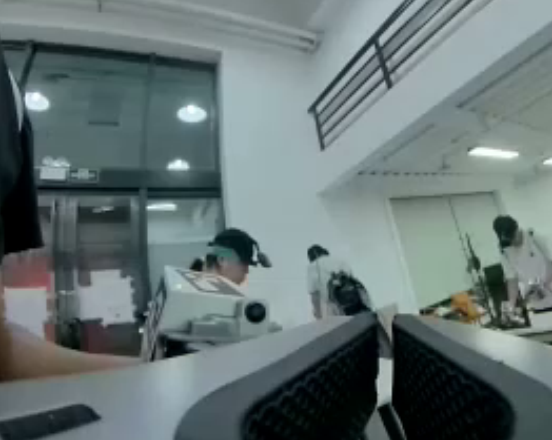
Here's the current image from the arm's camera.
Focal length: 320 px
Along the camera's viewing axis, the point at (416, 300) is 428.6 centimetres out.
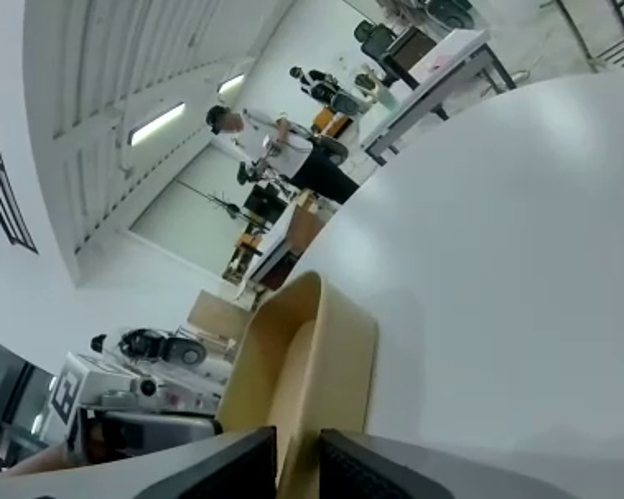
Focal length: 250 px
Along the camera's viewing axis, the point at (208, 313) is 342.1 centimetres out.
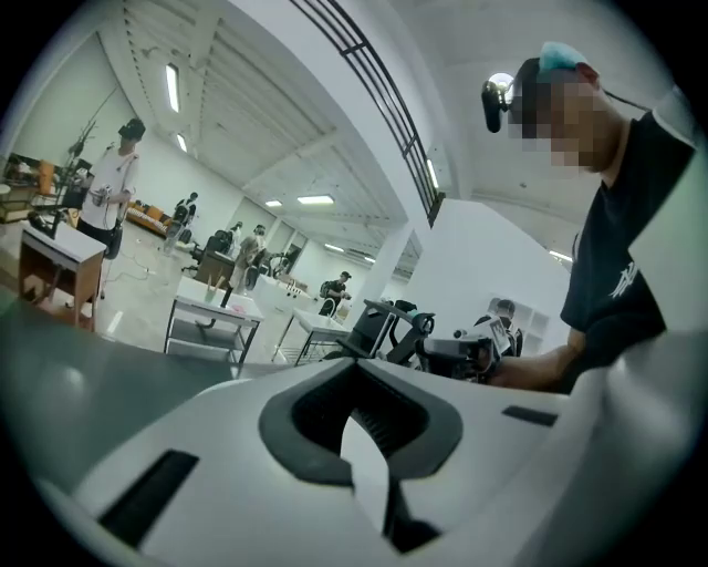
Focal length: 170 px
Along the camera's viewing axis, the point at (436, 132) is 268.9 centimetres out.
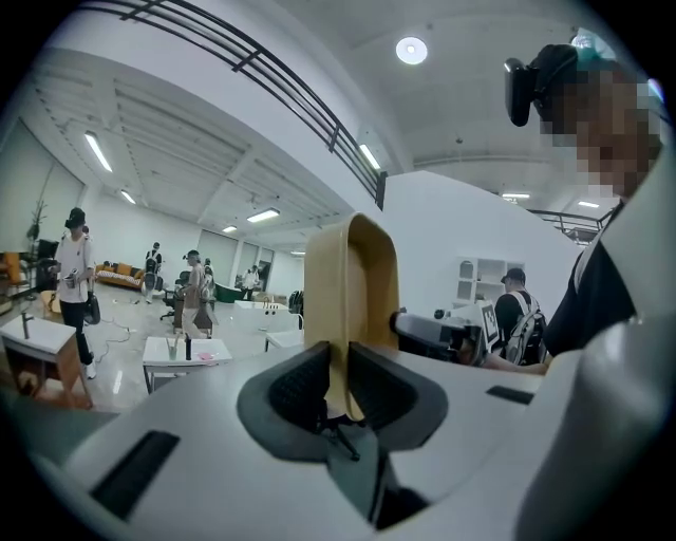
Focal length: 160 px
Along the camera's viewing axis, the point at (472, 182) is 420.5 centimetres out.
